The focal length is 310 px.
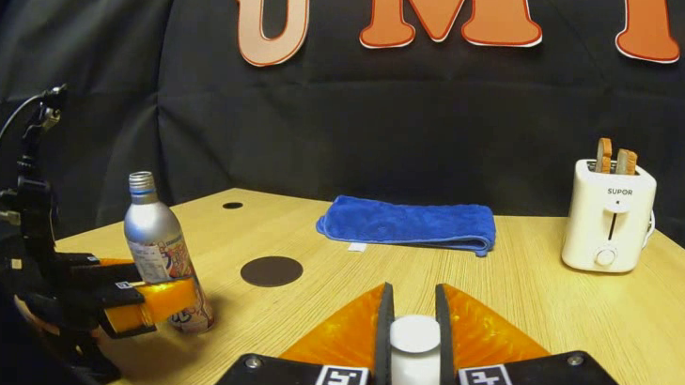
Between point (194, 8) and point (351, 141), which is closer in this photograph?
point (351, 141)

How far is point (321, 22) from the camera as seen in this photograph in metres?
0.599

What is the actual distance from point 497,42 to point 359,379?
23.37 inches

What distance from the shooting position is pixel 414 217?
0.598 meters

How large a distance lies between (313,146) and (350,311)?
2.104 feet

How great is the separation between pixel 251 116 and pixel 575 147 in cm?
80.8

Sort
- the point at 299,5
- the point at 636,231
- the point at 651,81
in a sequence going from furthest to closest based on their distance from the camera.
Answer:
1. the point at 299,5
2. the point at 651,81
3. the point at 636,231

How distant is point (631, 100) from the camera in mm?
333

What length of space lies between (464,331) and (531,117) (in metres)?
0.525

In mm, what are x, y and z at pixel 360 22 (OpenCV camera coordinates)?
(20, -416, 557)

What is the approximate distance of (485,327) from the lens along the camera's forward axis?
9.9cm

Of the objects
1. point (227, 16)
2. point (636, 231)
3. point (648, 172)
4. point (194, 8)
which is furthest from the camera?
point (194, 8)

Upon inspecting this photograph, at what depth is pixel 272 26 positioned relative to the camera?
66.6 cm

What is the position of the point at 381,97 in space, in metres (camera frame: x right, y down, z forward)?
(0.079, -0.228, 0.602)

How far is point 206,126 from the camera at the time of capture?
89.3 cm

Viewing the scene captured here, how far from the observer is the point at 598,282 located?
0.934ft

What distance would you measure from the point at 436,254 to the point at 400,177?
0.241m

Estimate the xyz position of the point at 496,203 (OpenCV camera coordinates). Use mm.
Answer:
(321, 33, 574)

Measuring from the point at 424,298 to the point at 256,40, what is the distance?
0.785 m

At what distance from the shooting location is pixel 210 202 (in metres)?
0.832

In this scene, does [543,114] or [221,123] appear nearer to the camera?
[543,114]

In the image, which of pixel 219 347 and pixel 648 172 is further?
pixel 648 172

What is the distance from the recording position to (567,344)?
0.681 ft
